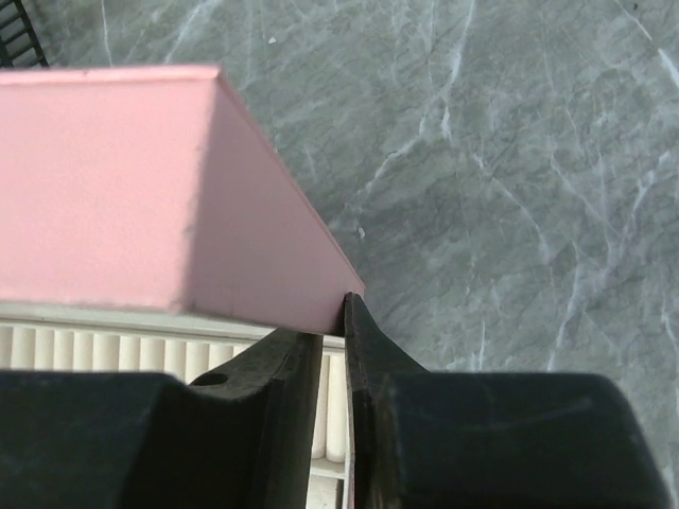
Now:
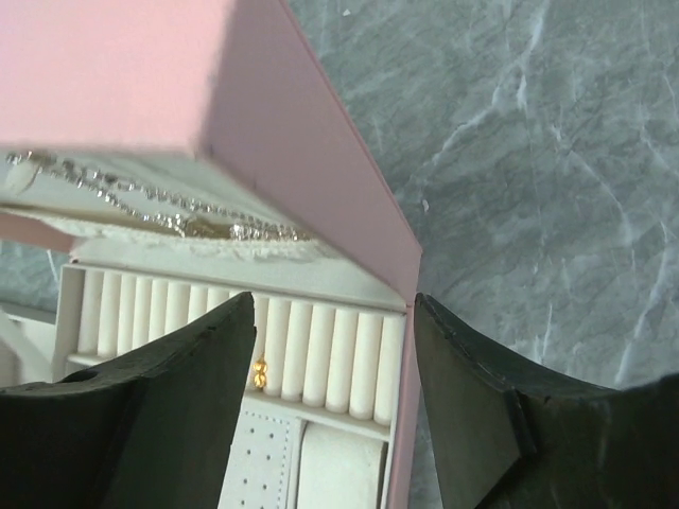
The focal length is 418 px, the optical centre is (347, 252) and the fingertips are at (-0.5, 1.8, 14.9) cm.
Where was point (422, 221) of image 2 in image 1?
[359, 247]
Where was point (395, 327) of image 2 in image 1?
[342, 364]
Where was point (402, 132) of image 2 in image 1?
[335, 160]
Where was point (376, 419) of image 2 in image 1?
[328, 457]
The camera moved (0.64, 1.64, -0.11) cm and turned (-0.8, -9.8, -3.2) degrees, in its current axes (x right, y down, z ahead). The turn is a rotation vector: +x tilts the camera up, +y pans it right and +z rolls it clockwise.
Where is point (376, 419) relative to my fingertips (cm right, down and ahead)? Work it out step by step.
Match in image 1: (328, 457)
Lens distortion: small
Without the rotation = (328, 457) rotated by (0.8, 9.8, 3.2) degrees = (388, 451)
Shift in y = 451 - 419 = 32 px
Pixels from centre = 451 - 252 = 199 px
Depth = (focal length * move down - pixels from centre * move ahead) / shift = (418 * 1.64 - 199 * (-0.11)) / 32 = (685.52 - (-21.89)) / 32 = 707.41 / 32 = 22.1 cm
Right of the camera = (x - centre x) * depth / focal length = (376 - 347) * 22.1 / 418 = 1.5 cm
Down from the camera = (y - centre y) * depth / focal length = (419 - 252) * 22.1 / 418 = 8.8 cm
From the fingertips = (right, down, depth) - fingertips = (1.5, 8.8, 22.1) - (-0.5, 1.8, 14.9) = (2.0, 7.0, 7.2) cm
Between the fingers? no
